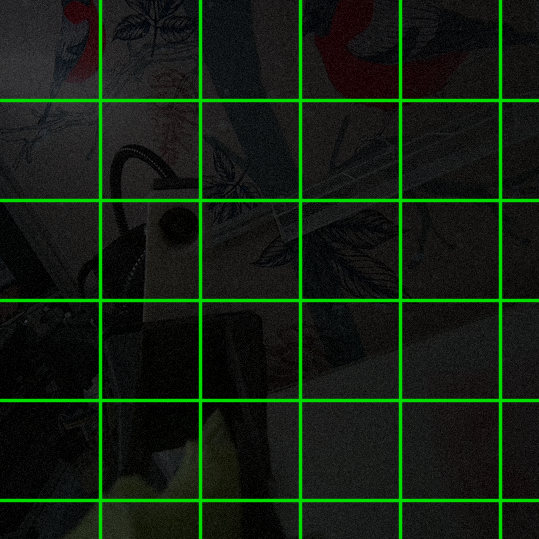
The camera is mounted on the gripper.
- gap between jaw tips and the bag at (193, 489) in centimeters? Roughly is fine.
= 3
